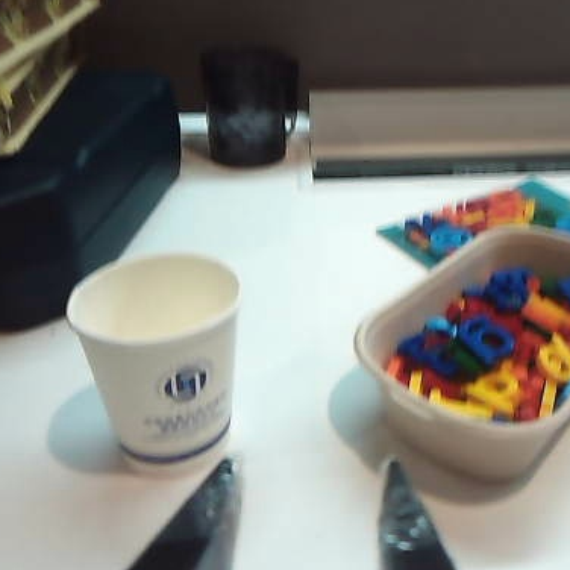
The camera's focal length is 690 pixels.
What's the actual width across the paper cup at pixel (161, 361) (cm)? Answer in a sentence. To fit around the paper cup at pixel (161, 361), the fingers should spread 6.2 cm.
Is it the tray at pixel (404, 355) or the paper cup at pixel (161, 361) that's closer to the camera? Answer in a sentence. Of the tray at pixel (404, 355) and the paper cup at pixel (161, 361), the one in front from the camera's view is the paper cup.
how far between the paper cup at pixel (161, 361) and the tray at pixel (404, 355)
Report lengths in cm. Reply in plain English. Straight-line distance, the paper cup at pixel (161, 361) to the tray at pixel (404, 355): 13.2 cm.
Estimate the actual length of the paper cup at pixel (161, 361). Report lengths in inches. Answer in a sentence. The physical length of the paper cup at pixel (161, 361) comes to roughly 3.8 in.
